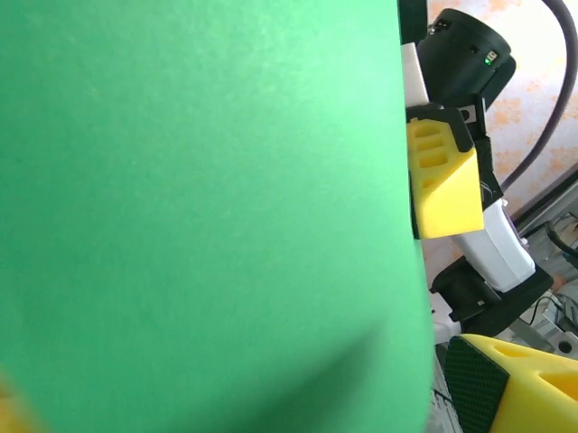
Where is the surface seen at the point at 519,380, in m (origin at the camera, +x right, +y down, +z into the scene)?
(0.044, 0.030, 0.065)

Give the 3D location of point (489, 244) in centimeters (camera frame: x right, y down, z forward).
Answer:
(22.5, 3.0, 38.7)

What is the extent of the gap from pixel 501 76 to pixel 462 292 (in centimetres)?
32.7

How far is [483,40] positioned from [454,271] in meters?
0.356

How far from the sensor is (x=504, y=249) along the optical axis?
1.307ft

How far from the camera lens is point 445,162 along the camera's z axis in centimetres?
14.1

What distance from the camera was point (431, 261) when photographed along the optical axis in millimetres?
744

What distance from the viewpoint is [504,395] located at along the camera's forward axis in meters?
0.070

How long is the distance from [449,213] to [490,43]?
6.57 inches

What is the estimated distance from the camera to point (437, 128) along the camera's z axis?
0.161m

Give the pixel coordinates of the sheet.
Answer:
[199,198]

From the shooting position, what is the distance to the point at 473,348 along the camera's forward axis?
0.263ft

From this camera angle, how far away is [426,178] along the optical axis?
0.138 meters

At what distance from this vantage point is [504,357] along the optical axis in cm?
7.4

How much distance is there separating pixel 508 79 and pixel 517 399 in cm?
26.8
